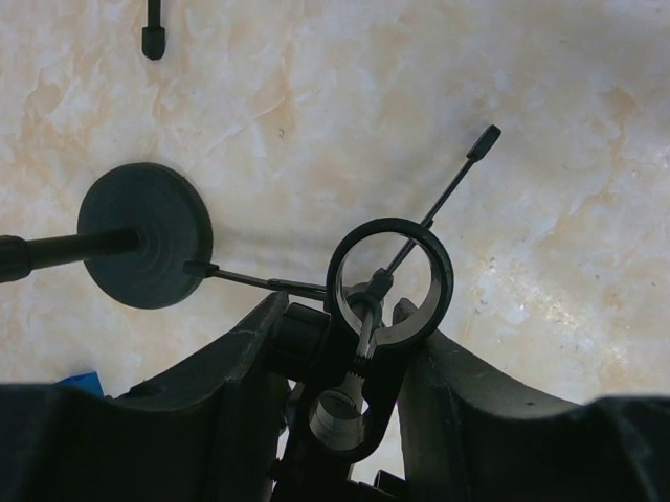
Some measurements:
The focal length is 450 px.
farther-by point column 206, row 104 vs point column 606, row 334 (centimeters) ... 4.9
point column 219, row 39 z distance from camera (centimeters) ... 31.1
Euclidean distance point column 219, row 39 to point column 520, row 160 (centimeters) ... 21.6
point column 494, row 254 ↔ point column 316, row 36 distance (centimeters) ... 18.1
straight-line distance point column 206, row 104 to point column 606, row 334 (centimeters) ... 30.2
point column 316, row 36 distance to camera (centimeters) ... 29.3
